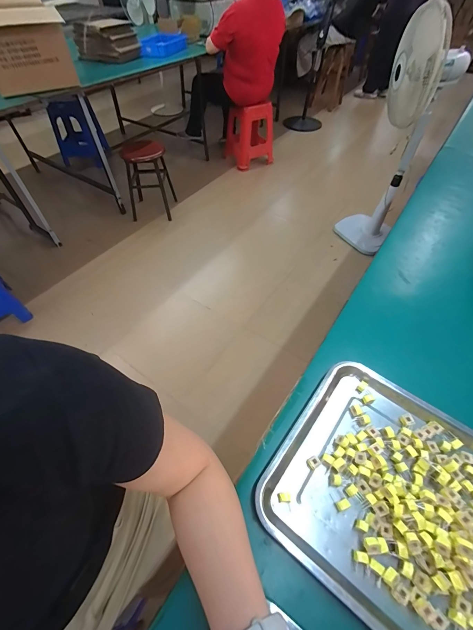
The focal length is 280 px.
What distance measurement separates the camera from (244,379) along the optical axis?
3.970 ft

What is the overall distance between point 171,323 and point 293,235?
3.411ft

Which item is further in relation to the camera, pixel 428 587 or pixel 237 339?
pixel 237 339

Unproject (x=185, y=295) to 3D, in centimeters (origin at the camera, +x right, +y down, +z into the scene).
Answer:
(-28.8, -11.0, 154.4)

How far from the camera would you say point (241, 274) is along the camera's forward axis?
162.7cm

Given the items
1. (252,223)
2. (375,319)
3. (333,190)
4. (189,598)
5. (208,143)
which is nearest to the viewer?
(189,598)

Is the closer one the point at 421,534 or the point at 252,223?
the point at 421,534

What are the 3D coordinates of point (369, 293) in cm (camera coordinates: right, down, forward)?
(28.6, -4.6, 60.5)

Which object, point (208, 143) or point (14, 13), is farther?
point (208, 143)

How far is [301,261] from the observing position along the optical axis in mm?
1758

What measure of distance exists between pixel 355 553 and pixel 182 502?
0.220 meters

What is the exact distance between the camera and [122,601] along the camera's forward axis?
0.408 m

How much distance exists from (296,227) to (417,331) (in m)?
1.510

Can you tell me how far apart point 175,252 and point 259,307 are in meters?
0.721

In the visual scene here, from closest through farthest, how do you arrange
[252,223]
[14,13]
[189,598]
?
[189,598]
[14,13]
[252,223]

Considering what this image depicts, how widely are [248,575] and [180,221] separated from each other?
1.897 metres

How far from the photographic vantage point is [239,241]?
1.861 meters

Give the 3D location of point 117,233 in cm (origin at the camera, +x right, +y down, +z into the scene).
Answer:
(-83.4, -56.8, 190.1)

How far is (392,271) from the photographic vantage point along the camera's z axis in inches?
25.30

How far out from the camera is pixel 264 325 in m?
1.439

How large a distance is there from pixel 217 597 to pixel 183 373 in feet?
3.430

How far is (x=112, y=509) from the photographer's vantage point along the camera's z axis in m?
0.395

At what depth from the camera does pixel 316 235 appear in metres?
1.863
